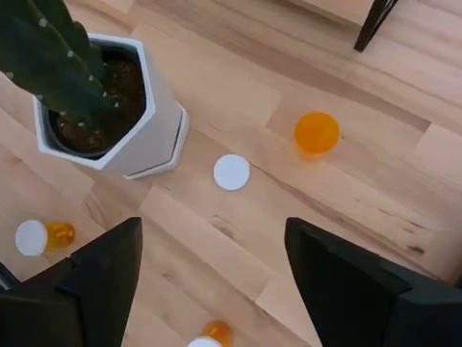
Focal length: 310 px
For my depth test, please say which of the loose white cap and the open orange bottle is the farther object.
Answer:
the loose white cap
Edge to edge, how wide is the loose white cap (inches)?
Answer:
roughly 1.9 inches
